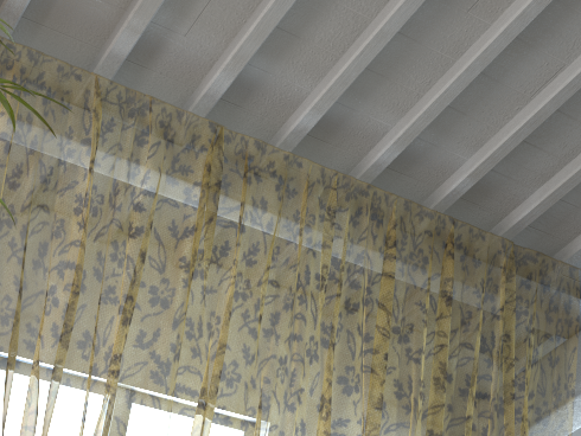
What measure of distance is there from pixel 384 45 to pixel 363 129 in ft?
1.66

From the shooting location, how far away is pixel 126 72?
4.17 metres

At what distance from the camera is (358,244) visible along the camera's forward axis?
9.78 meters

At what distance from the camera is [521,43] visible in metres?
4.31

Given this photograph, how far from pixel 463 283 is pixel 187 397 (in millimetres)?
2604

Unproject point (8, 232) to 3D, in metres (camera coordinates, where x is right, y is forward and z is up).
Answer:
(-2.62, 9.62, -0.13)

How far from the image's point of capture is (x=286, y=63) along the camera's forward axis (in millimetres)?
4237

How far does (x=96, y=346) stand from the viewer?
9.30 metres

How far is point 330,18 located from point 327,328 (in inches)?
232

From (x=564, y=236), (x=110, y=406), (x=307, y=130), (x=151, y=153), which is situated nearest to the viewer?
(x=307, y=130)

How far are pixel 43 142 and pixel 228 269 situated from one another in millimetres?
2078

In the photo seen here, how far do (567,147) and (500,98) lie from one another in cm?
48

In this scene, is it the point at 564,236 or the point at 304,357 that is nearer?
the point at 564,236

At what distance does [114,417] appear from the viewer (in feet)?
30.3

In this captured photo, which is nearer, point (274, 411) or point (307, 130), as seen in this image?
point (307, 130)

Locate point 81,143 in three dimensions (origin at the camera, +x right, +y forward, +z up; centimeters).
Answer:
(-194, 969, 69)

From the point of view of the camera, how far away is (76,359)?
30.6ft

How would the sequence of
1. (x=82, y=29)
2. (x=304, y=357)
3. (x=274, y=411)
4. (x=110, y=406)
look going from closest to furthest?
1. (x=82, y=29)
2. (x=304, y=357)
3. (x=274, y=411)
4. (x=110, y=406)

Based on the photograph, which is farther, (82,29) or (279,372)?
(279,372)

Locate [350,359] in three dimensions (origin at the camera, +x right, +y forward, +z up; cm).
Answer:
(56, 984, -133)

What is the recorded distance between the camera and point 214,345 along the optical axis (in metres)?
9.46

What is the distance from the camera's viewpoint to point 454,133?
4.65 metres

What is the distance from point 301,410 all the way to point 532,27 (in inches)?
211
